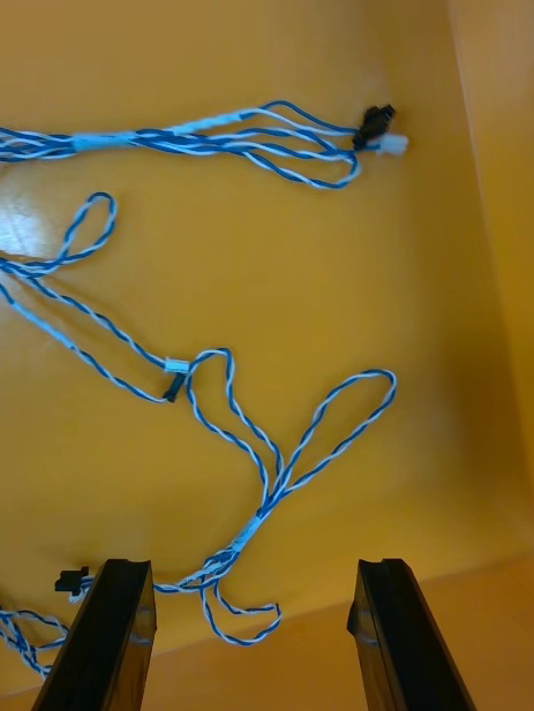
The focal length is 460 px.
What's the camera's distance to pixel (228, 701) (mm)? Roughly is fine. 177 millimeters
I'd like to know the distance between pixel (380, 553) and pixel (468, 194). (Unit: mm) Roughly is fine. 142 millimeters
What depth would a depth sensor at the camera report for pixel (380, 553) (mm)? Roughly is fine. 189 millimeters
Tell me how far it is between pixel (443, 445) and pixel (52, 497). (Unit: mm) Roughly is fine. 152 millimeters
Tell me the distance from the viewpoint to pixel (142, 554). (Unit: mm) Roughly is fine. 184 millimeters
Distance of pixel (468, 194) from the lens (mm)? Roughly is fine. 147 millimeters
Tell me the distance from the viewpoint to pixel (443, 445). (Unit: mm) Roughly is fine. 175 millimeters
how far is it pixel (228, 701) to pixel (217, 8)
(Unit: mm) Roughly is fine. 240 millimeters
